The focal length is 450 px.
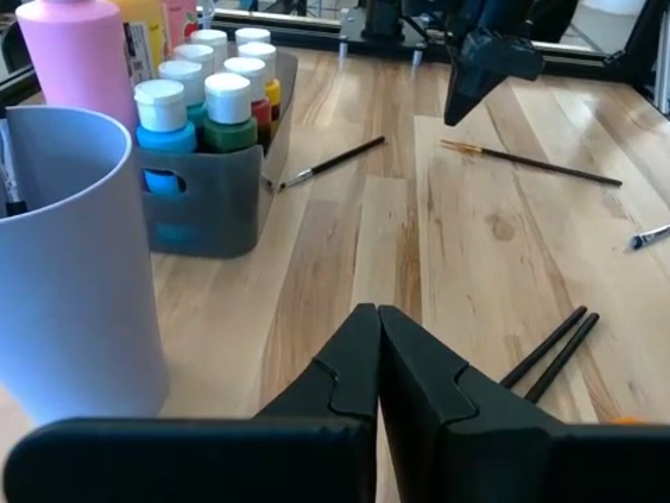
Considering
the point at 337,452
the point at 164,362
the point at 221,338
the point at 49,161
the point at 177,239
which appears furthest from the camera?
the point at 177,239

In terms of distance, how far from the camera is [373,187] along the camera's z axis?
386mm

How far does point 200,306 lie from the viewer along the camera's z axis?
269 millimetres

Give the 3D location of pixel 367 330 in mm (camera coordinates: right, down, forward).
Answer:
(6, 15, 88)

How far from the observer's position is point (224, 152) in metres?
0.280

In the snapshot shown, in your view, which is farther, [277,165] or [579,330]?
[277,165]

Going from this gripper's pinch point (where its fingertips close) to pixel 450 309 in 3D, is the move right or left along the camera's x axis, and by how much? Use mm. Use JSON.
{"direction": "right", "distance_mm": 62}

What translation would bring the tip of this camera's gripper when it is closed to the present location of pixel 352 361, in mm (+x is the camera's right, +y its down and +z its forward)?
(-7, -2, -35)

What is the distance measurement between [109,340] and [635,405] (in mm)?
256

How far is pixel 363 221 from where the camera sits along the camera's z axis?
1.137 ft

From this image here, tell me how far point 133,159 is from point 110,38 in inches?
5.41

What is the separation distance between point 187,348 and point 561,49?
0.721 meters

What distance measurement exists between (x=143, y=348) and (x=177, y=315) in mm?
79

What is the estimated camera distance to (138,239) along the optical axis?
16.0 centimetres

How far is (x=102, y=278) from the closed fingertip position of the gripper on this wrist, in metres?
0.094

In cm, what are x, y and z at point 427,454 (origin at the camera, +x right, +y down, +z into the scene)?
(1.3, 2.9, 6.5)

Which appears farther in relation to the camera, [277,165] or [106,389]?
[277,165]

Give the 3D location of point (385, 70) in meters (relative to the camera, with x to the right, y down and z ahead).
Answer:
(0.071, -0.251, 0.629)

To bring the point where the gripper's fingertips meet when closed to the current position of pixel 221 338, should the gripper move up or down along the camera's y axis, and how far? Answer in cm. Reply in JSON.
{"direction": "down", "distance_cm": 2.9}

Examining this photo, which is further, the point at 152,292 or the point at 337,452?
the point at 152,292

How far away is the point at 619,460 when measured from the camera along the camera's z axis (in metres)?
0.035

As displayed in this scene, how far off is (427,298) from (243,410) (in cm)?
13.3

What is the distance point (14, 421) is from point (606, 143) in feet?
1.846

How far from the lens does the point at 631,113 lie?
0.566 meters

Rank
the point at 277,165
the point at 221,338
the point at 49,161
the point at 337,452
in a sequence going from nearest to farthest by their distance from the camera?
the point at 337,452 → the point at 49,161 → the point at 221,338 → the point at 277,165

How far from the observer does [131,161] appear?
0.484ft

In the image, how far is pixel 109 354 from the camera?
167mm
